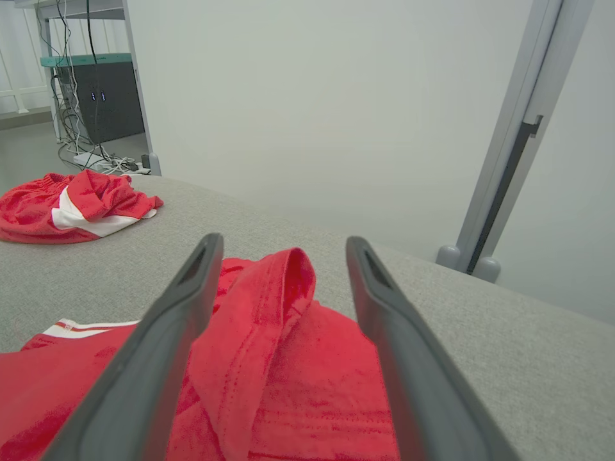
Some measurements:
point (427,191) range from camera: 610 mm
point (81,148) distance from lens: 1774 mm
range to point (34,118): 2226 mm
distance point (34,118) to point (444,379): 3176 mm
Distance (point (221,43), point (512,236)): 739 mm
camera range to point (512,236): 565 mm
